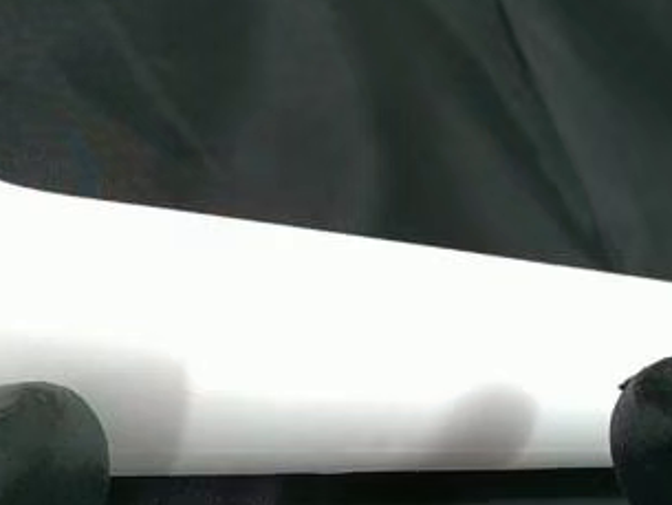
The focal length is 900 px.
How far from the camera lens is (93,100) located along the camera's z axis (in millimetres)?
181

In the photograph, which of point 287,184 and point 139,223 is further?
point 287,184

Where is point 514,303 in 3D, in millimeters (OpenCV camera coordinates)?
(27, 8, 139)

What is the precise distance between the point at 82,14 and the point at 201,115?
0.035 m

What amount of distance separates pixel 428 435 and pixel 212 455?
0.104 feet

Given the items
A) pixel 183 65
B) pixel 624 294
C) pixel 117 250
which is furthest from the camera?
pixel 183 65

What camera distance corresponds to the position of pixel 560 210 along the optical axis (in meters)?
0.220

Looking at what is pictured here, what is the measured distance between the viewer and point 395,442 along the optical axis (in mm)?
130

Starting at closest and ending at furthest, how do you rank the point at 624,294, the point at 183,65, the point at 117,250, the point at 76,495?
the point at 76,495 → the point at 117,250 → the point at 624,294 → the point at 183,65

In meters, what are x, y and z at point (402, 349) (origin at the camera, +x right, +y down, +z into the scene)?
(0.009, 0.014, 0.127)

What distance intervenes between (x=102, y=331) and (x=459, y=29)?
6.83 inches

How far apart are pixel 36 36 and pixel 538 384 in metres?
0.123

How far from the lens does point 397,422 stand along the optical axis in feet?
0.420

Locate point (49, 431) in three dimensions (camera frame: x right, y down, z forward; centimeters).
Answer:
(-2.7, 1.7, 8.2)

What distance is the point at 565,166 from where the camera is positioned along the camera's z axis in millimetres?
233

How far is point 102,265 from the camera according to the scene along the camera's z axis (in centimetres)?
11.0

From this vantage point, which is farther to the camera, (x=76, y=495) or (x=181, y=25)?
(x=181, y=25)

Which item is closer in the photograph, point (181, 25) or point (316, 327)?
point (316, 327)

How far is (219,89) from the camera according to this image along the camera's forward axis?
0.198 metres

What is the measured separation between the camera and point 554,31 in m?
0.277

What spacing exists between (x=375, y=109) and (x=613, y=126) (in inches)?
3.09

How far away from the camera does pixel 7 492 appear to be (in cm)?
7.1

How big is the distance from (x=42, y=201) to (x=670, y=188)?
0.186m
